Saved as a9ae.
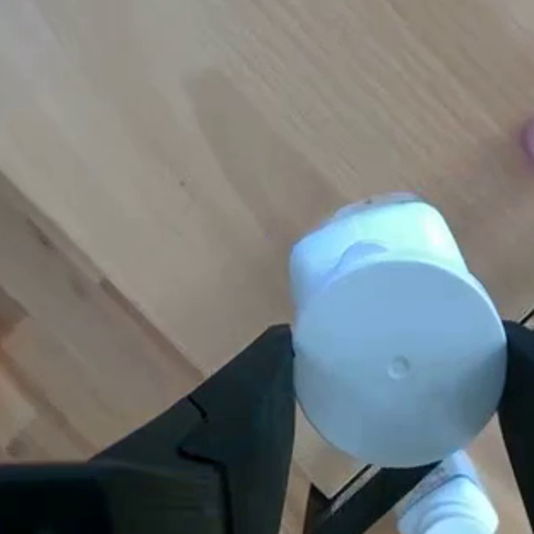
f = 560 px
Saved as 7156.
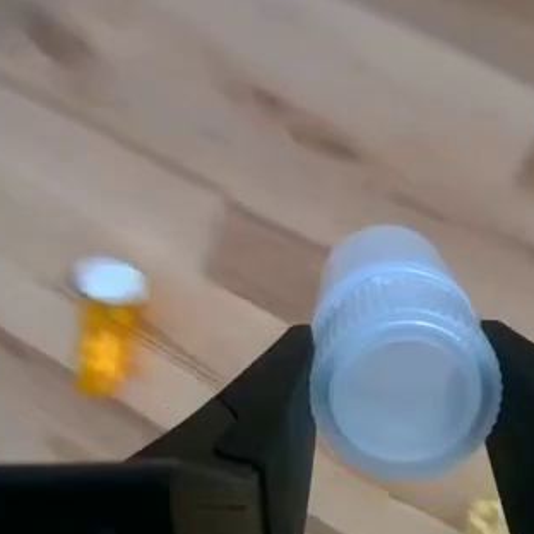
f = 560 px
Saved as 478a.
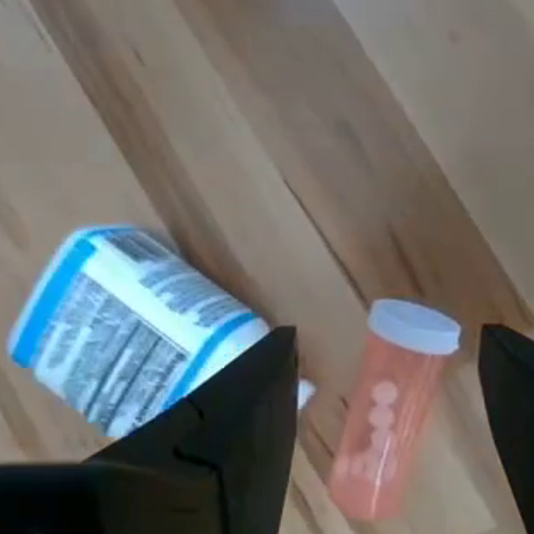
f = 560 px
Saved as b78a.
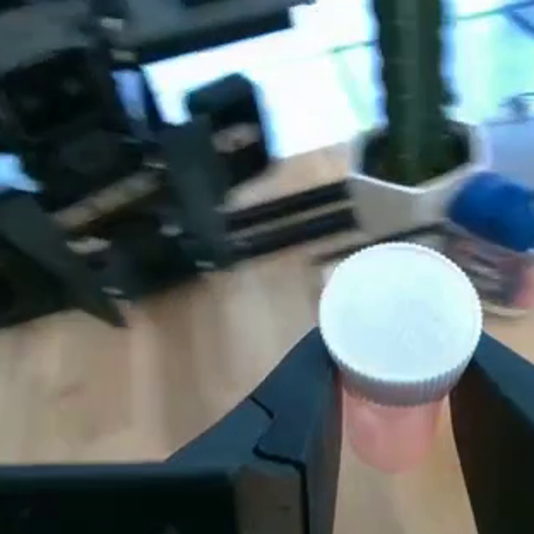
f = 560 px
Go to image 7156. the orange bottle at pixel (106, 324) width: 3.0 cm
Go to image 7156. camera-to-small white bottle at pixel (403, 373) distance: 8.6 cm
